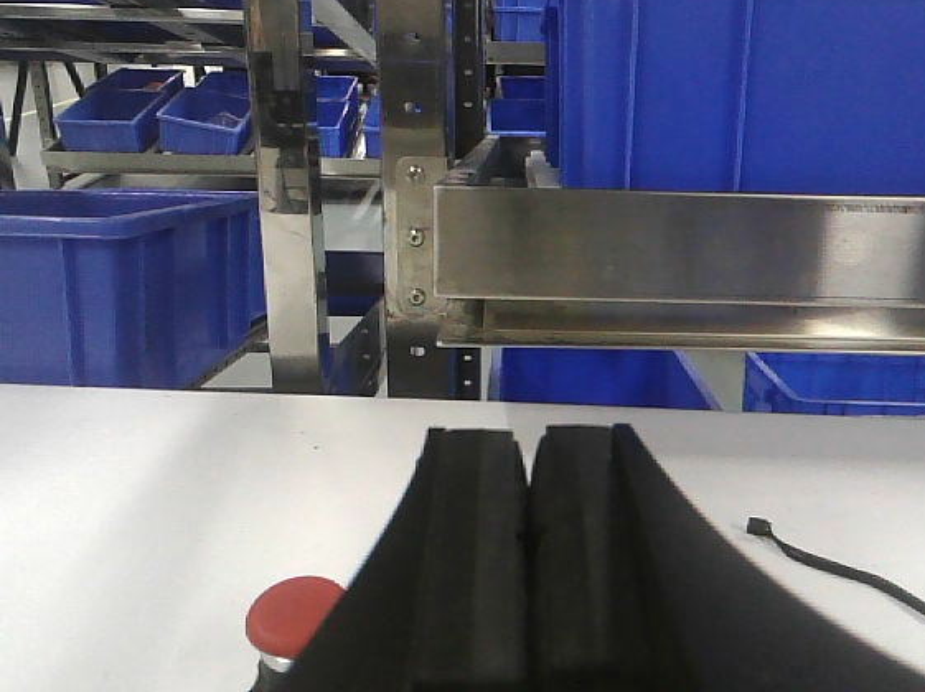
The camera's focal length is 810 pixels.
How much more must the gripper move forward for its fingers to be level with the button @ (294, 618) in inches? No need to be exact. Digits only. 5
Would you say the button @ (294, 618) is left or right of the gripper? left
need the TCP aimed at the button @ (294, 618), camera frame up or down? down
